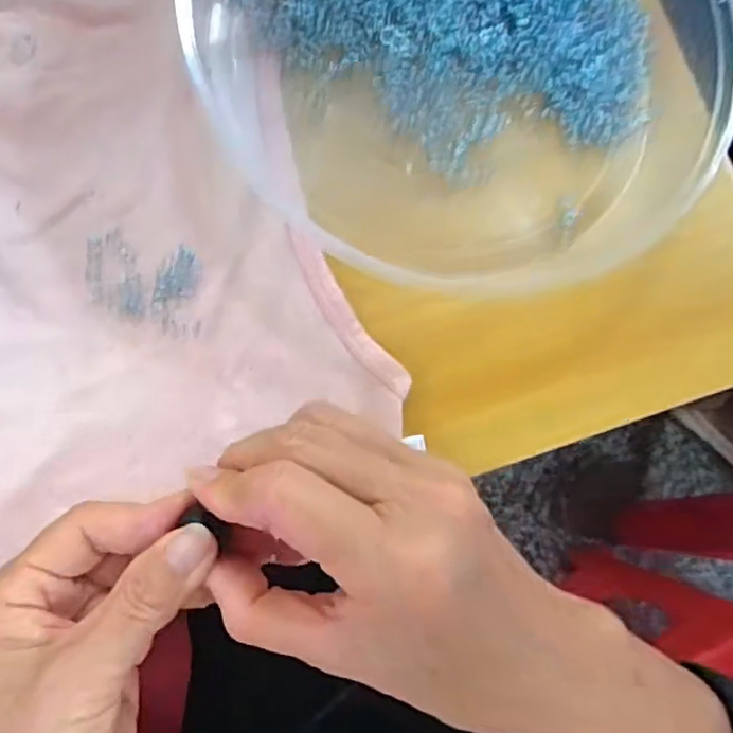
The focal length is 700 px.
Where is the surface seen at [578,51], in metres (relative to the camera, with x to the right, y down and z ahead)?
(0.088, -0.140, 0.346)

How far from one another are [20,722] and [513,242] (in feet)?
0.883

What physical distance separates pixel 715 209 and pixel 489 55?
0.402 ft

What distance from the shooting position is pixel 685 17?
35.7 centimetres

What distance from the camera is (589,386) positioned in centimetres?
33.7

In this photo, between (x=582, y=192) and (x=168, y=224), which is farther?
(x=582, y=192)

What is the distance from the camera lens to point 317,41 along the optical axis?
31.5cm

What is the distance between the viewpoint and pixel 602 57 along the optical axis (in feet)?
1.148

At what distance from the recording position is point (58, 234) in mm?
278

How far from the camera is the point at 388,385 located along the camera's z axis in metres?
0.299

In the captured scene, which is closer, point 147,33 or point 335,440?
point 335,440

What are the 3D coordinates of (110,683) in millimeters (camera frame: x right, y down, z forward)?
(-81, 100, 204)

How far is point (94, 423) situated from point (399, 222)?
6.18 inches

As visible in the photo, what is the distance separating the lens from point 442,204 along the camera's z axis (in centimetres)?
32.3

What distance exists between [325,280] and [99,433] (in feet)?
0.383

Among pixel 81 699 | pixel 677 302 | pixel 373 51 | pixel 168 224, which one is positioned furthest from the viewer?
pixel 677 302

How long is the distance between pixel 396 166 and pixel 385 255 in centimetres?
4.0

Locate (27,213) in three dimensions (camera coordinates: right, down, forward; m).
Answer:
(-0.145, -0.066, 0.275)

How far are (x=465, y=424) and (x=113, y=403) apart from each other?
15.0 cm

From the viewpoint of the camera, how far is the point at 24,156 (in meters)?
0.280

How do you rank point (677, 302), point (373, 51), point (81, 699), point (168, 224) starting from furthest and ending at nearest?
point (677, 302)
point (373, 51)
point (168, 224)
point (81, 699)

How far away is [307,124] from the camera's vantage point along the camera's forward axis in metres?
0.313

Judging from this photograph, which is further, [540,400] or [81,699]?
[540,400]
